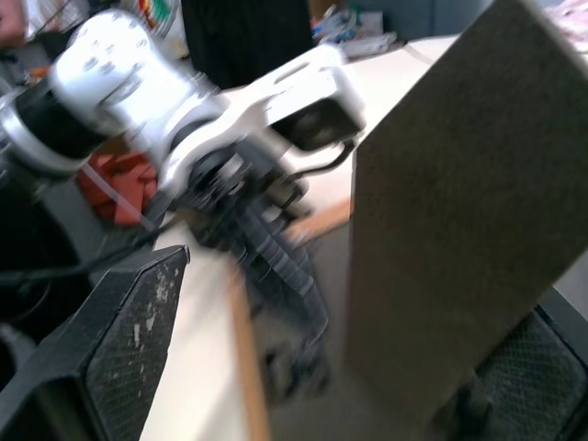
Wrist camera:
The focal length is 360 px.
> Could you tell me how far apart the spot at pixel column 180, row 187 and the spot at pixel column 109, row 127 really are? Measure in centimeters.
As the crow flies, the spot at pixel column 180, row 187 to the spot at pixel column 109, row 127 is 12.0 cm.
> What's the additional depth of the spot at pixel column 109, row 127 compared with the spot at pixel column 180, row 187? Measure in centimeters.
In this image, the spot at pixel column 109, row 127 is behind the spot at pixel column 180, row 187 by roughly 7.6 cm.
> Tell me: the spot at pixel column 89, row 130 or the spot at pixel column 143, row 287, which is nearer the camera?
Of the two, the spot at pixel column 89, row 130 and the spot at pixel column 143, row 287, the one nearest the camera is the spot at pixel column 143, row 287.
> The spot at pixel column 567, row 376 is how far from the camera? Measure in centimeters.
From the lens, the spot at pixel column 567, row 376 is about 6.1 cm away.
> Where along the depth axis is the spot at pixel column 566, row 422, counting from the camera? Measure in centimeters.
The spot at pixel column 566, row 422 appears at a camera distance of 6.2 cm.
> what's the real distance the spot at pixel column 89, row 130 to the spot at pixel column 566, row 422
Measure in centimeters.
Taking depth into account, the spot at pixel column 89, row 130 and the spot at pixel column 566, row 422 are 30.5 cm apart.
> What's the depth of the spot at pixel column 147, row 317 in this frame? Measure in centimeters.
The image puts the spot at pixel column 147, row 317 at a depth of 7.4 cm.
